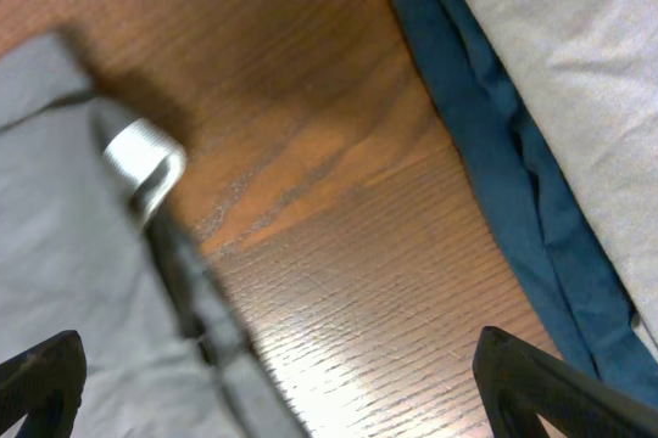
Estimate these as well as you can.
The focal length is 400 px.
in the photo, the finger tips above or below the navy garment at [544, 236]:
Below.
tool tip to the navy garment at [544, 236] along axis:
10 centimetres.
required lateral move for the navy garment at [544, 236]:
Right.
